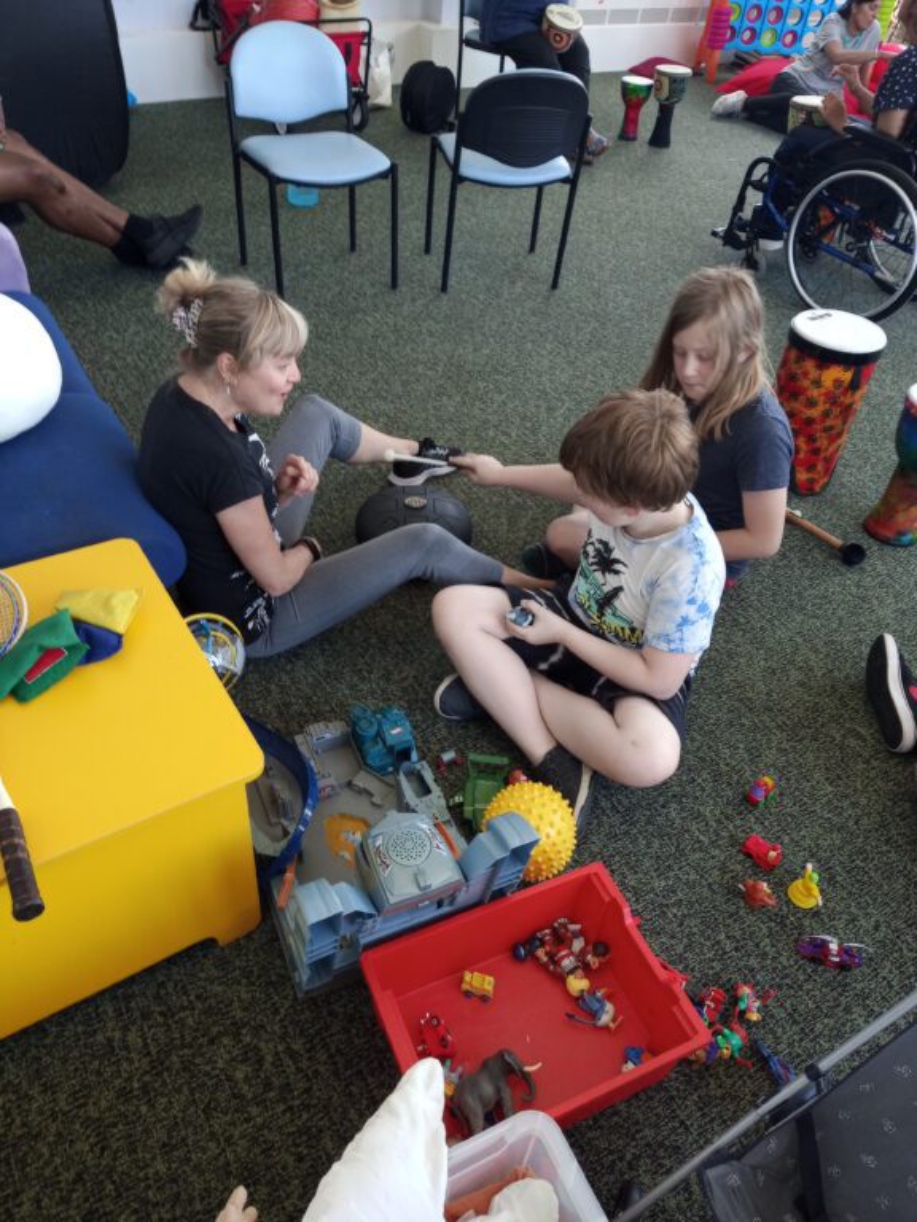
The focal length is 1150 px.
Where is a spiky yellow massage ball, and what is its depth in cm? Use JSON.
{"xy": [542, 821], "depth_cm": 169.2}
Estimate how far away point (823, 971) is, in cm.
173.1
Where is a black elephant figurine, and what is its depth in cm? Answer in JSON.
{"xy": [489, 1089], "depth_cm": 148.8}
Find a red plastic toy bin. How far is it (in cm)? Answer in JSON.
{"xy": [538, 995], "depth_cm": 165.3}
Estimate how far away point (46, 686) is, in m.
1.419
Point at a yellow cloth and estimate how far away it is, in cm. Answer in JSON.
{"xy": [102, 607], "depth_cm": 147.2}
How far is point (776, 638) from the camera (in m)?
2.266
